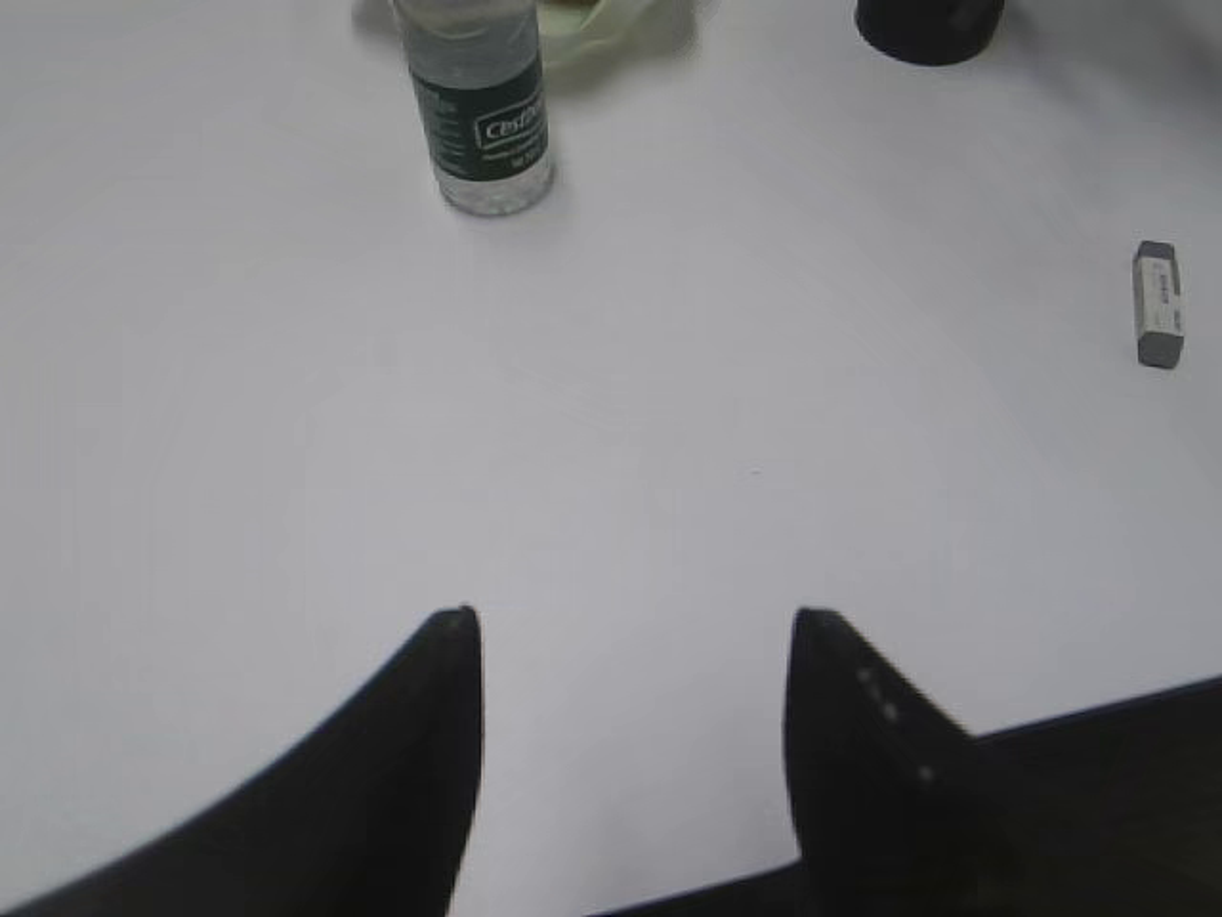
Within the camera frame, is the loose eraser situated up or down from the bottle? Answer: down
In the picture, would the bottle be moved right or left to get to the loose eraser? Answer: right
